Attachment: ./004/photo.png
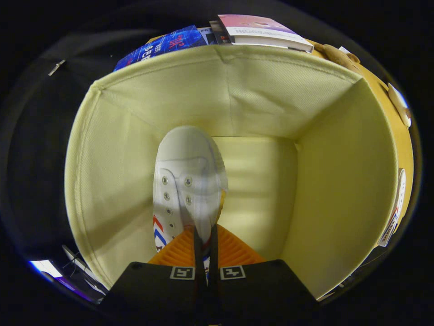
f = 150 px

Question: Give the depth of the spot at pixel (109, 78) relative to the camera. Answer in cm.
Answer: 7.3 cm

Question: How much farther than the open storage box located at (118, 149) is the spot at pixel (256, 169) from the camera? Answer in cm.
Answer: 8.5 cm

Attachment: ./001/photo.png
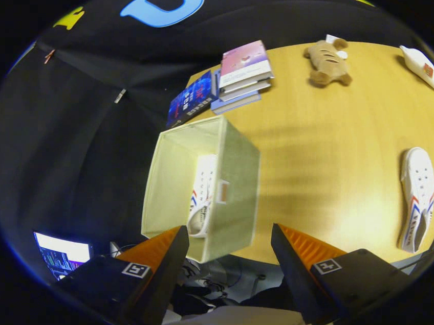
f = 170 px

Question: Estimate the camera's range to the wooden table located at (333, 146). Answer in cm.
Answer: 30.5 cm

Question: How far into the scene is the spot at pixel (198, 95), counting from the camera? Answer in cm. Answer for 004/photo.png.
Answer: 11.7 cm

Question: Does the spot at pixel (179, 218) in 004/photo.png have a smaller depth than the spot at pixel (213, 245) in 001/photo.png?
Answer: Yep

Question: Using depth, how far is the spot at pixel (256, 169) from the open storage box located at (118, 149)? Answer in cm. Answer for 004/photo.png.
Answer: 17.9 cm

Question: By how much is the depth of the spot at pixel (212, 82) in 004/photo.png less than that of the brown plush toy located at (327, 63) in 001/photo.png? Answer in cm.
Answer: 19.5 cm

